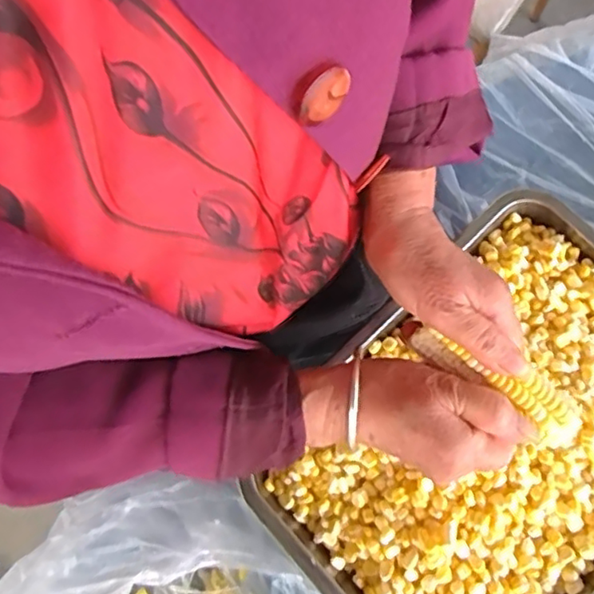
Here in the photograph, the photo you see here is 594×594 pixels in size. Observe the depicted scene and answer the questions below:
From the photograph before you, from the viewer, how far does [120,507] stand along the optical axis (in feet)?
1.555

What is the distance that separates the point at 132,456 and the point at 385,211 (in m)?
0.201

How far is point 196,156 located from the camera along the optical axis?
0.229 m

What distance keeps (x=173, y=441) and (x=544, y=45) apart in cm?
53.8

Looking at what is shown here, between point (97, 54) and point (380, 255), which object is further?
point (380, 255)

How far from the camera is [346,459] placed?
0.471m

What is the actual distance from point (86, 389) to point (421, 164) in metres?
0.227

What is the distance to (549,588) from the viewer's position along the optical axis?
433 mm

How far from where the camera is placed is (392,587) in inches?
17.57

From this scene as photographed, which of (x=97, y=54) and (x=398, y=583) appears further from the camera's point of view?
(x=398, y=583)

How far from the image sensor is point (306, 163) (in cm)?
27.8

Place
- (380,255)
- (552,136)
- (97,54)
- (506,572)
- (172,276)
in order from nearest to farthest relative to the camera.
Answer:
(97,54)
(172,276)
(380,255)
(506,572)
(552,136)

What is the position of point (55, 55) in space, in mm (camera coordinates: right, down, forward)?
(-68, -70, 177)

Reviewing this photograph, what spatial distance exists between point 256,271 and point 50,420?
0.478 ft

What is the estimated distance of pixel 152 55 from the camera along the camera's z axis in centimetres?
19.9

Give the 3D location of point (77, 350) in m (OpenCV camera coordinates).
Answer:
(-0.089, 0.021, 0.259)

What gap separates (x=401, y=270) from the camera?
0.330m

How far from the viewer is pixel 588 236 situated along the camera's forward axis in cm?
47.9

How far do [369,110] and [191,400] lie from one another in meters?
0.188

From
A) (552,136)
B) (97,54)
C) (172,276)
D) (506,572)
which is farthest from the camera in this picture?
(552,136)

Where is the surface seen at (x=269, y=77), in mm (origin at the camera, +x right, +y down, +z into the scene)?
(-9, -80, 215)

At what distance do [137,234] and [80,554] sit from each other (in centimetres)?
31.3

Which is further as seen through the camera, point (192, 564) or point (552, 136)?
point (552, 136)
